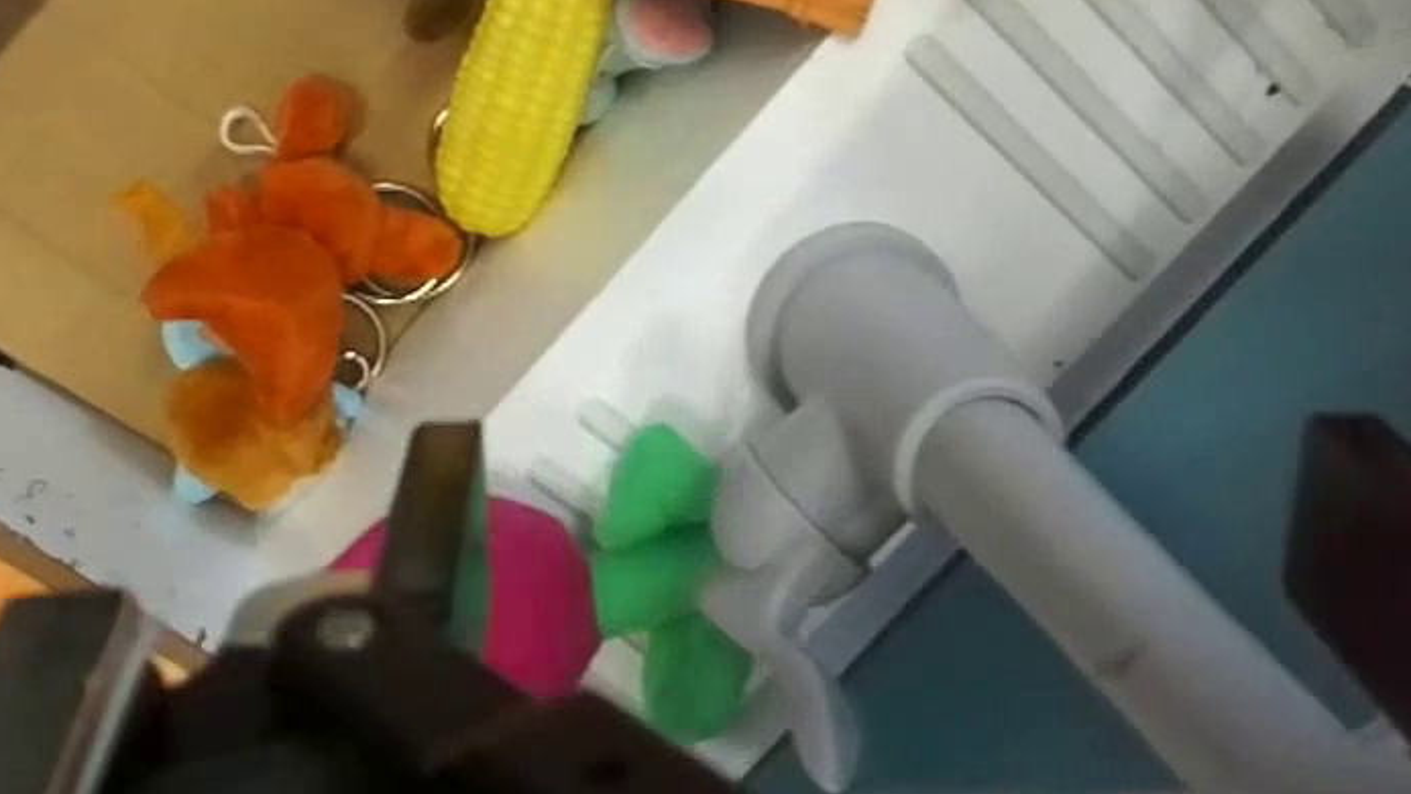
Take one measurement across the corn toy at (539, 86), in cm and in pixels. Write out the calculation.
True span ~ 3.4 cm
Endpoints: (460, 59), (589, 103)
Apparent span = sqrt((589 - 460)**2 + (103 - 59)**2) = 136 px
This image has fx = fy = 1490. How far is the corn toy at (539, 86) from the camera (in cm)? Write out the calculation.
Depth = focal length * true span / apparent span = 1490 * 3.4 / 136 = 37.2 cm
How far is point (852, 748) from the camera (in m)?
0.258
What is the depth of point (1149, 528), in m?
0.283
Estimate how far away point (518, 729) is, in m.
0.096
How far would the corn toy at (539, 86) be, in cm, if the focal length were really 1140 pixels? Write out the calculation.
Depth = focal length * true span / apparent span = 1140 * 3.4 / 136 = 28.5 cm
